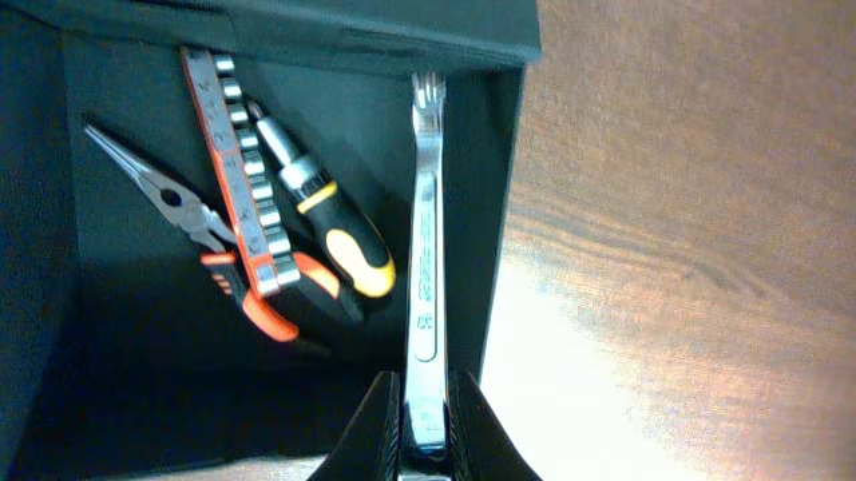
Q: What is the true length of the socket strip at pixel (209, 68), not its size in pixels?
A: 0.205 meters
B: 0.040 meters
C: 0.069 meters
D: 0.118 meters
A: D
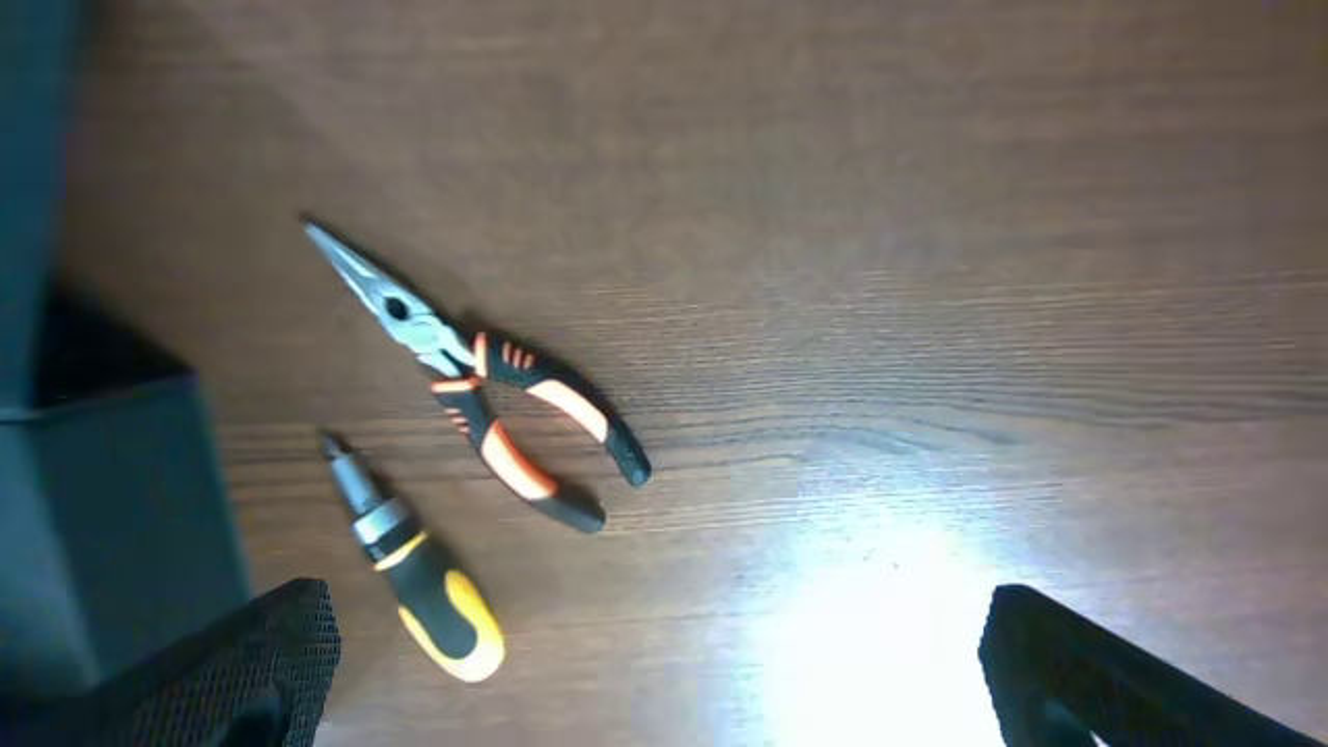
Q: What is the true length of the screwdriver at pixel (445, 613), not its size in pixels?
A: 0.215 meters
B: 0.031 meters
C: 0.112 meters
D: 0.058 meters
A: C
